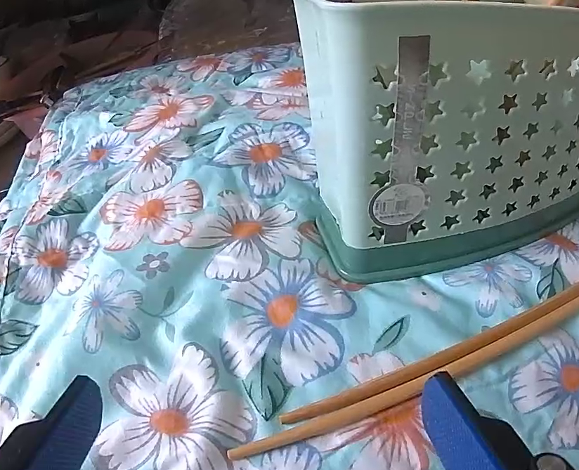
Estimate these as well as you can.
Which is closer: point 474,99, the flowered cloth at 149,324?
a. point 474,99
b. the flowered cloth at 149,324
a
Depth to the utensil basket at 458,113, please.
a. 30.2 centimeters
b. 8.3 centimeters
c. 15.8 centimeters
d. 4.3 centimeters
c
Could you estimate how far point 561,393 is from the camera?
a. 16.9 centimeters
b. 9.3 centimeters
a
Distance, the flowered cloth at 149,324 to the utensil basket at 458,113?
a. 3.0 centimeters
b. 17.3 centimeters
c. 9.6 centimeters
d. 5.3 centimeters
b
